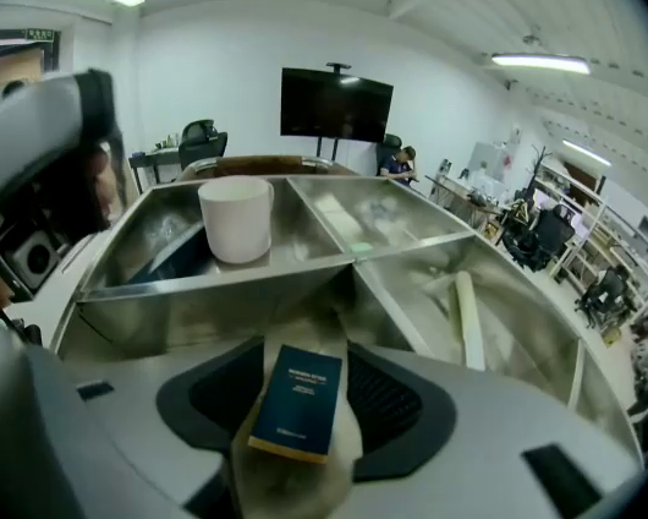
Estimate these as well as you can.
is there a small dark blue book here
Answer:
Yep
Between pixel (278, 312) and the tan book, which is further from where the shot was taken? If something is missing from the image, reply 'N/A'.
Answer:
N/A
